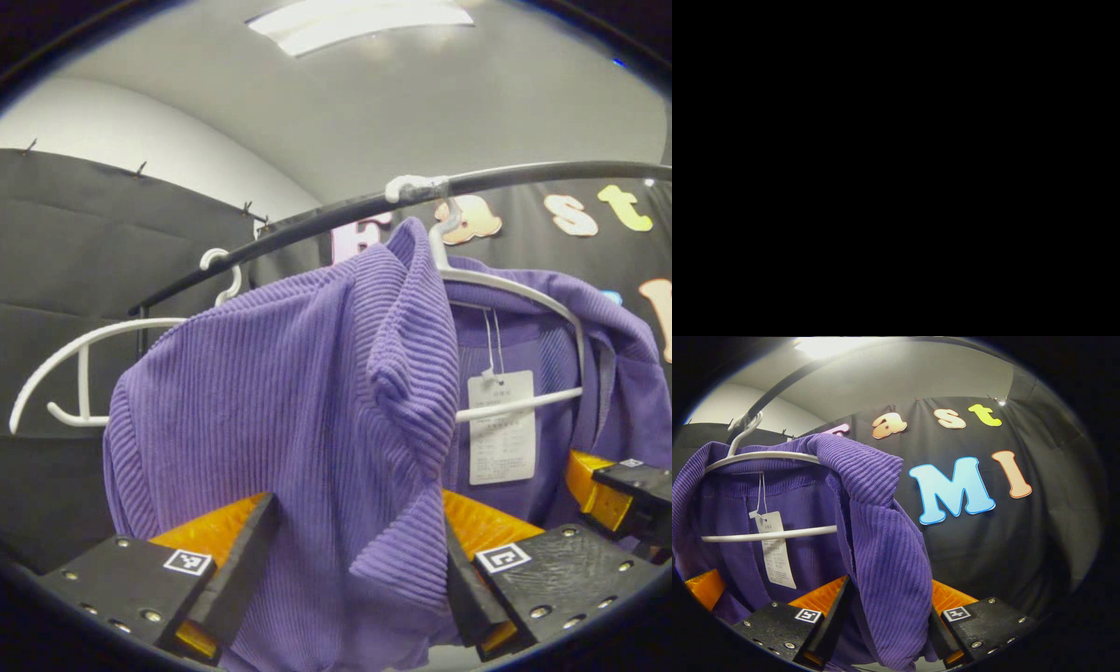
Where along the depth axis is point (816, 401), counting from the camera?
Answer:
153.5 centimeters
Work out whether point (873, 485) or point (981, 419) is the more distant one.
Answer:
point (981, 419)
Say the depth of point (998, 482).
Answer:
63.1 centimeters
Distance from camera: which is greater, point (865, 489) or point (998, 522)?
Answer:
point (998, 522)
